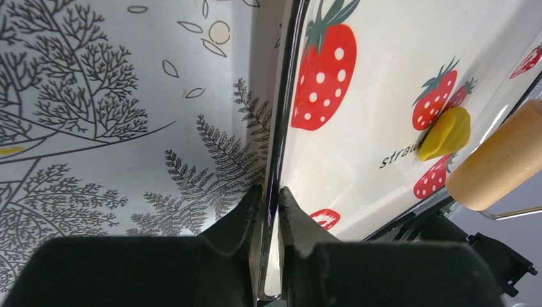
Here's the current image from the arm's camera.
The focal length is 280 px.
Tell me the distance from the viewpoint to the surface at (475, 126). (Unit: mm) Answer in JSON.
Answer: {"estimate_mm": 323}
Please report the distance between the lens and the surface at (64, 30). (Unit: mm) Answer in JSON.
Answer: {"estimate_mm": 65}
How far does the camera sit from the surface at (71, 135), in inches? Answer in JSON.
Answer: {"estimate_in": 3.1}
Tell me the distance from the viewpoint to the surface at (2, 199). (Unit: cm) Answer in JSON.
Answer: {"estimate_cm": 8.0}
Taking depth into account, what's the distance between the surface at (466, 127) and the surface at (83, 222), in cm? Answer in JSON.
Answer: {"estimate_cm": 28.6}
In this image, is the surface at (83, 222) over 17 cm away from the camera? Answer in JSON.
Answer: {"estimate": false}
